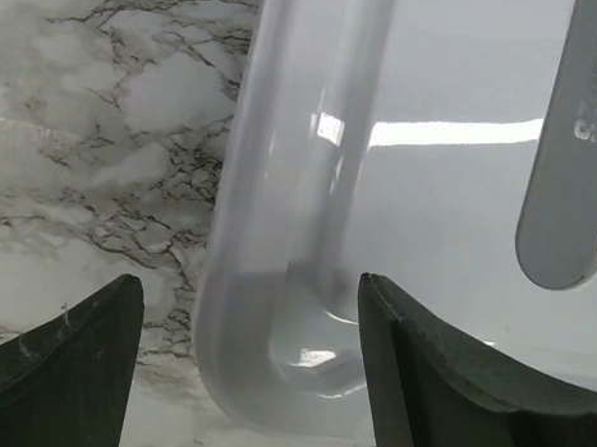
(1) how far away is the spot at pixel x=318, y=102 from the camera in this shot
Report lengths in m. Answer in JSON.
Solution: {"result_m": 0.153}
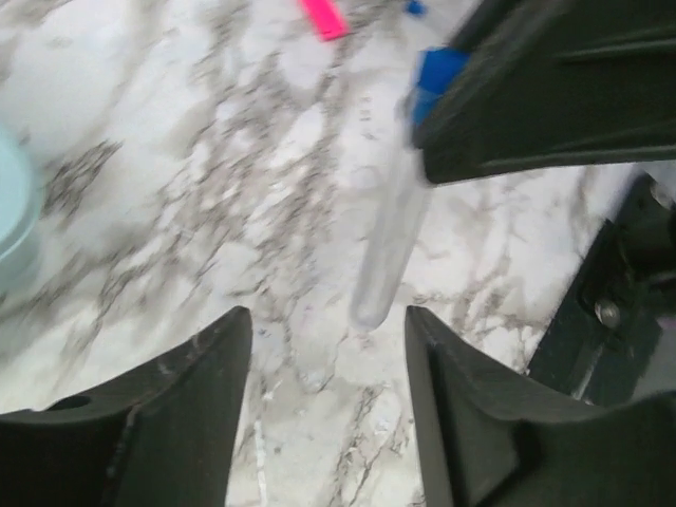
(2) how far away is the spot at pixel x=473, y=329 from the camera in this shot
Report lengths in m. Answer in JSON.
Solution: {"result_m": 0.404}
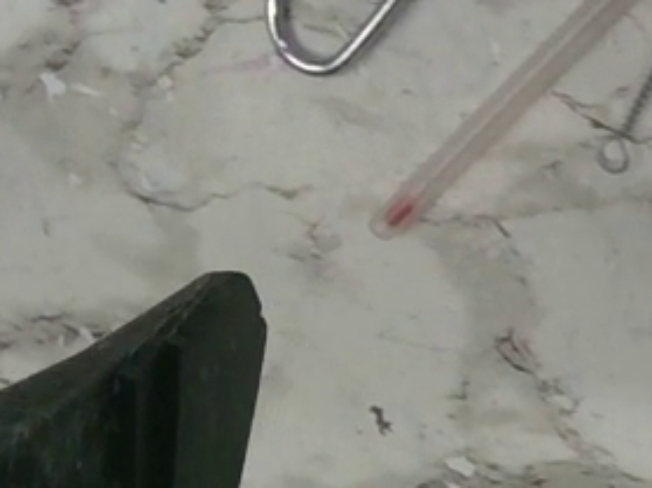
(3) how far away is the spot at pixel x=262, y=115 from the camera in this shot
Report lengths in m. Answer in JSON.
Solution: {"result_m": 0.277}
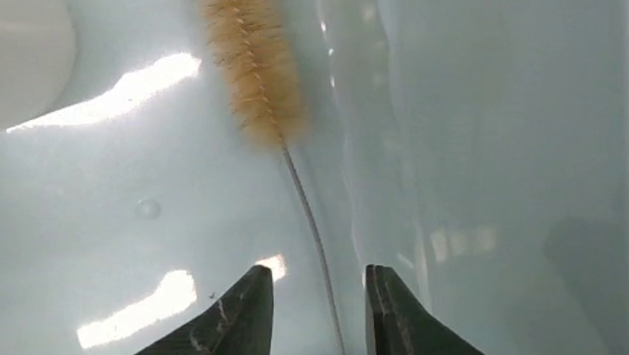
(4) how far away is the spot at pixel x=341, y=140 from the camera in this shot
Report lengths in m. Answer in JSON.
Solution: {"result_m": 0.216}
